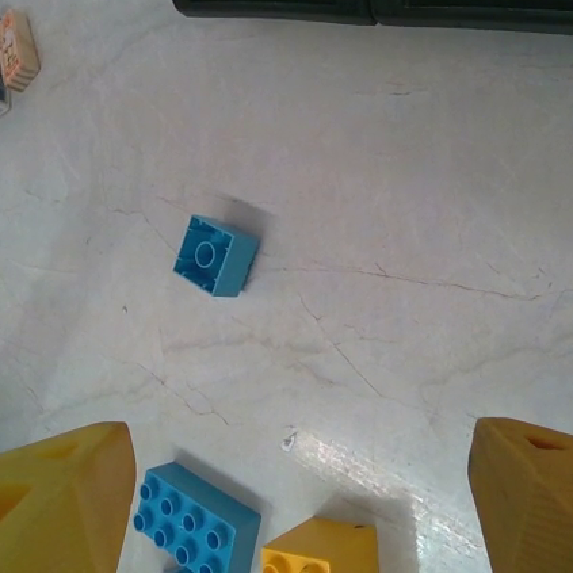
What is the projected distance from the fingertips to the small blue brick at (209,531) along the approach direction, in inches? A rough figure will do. 4in
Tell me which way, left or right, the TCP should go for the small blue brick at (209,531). left
